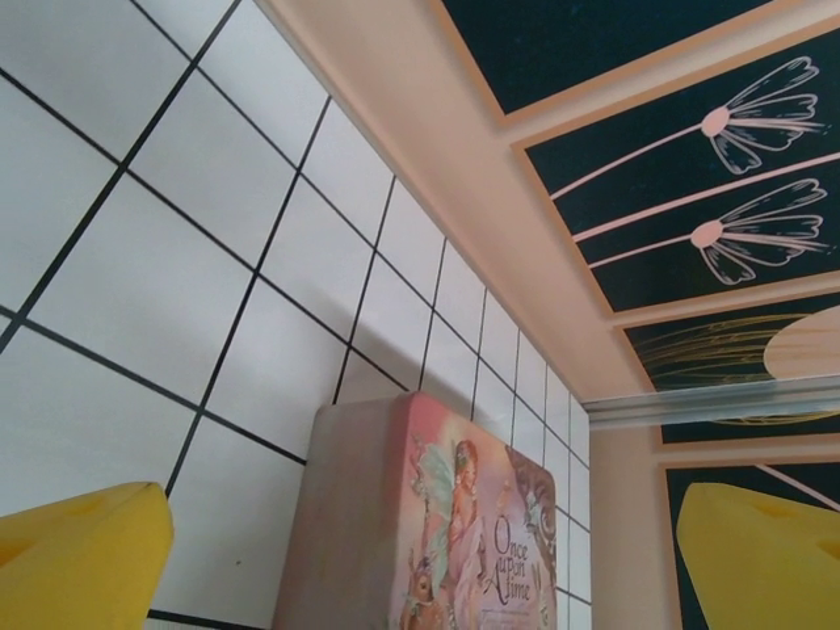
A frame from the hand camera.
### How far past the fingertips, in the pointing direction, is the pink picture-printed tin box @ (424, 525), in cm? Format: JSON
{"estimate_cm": 15.0}

